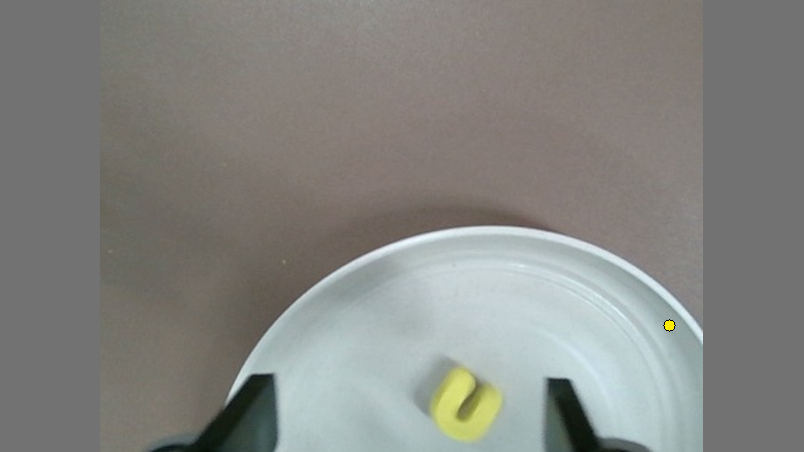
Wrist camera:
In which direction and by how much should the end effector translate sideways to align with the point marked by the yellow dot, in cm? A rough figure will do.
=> right by 9 centimeters
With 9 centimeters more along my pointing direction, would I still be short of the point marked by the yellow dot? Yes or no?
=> no
